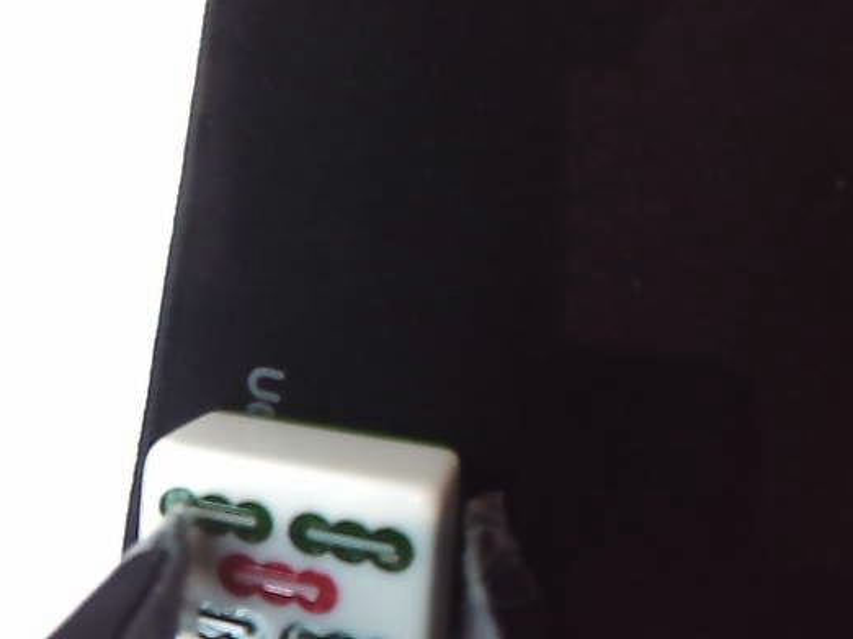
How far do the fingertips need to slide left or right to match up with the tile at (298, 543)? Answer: 4 millimetres to the left to line up with the tile at (298, 543).
